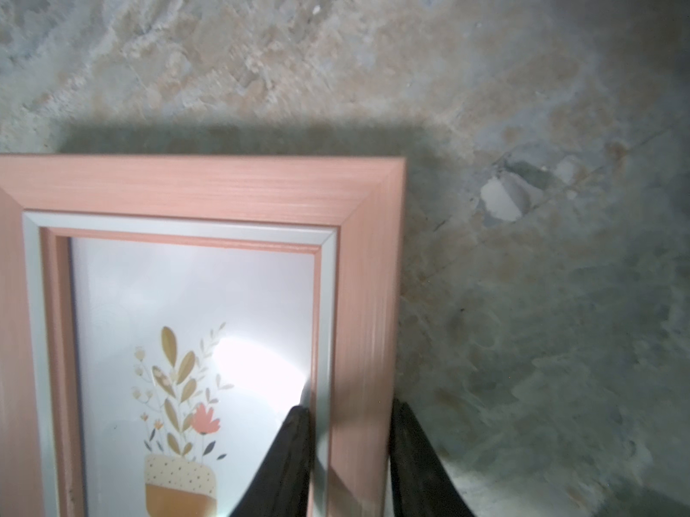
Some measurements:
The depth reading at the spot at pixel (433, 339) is 9.1 centimeters.
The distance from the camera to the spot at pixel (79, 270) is 10.4 centimeters.
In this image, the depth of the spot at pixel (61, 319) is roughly 10.4 centimeters.
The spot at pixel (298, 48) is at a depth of 8.8 centimeters.
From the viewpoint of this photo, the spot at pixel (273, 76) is 9.0 centimeters away.
